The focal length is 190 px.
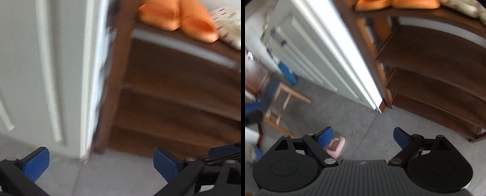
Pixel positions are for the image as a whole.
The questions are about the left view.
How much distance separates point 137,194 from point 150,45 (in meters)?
0.62

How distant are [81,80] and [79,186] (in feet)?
1.59

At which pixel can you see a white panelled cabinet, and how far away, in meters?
(6,47), 0.418 meters

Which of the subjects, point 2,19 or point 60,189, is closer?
point 2,19

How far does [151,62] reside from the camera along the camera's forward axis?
0.60m

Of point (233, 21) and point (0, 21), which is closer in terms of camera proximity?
point (0, 21)

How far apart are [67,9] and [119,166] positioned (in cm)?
69.4

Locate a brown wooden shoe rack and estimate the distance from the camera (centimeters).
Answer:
(181,95), 53.8 centimeters

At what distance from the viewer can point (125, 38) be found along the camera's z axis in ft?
1.47

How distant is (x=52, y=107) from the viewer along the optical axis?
0.58 m

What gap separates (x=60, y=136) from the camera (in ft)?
2.32

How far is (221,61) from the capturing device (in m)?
0.72

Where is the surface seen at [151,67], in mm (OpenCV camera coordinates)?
(101, -96, 589)

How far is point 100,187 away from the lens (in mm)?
731

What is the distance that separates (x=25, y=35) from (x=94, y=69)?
0.19m

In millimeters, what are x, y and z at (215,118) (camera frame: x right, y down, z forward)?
(423, 84, 749)

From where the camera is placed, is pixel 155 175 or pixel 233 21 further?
pixel 155 175

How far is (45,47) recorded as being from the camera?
40.8 cm

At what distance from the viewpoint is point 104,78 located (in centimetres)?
57.9
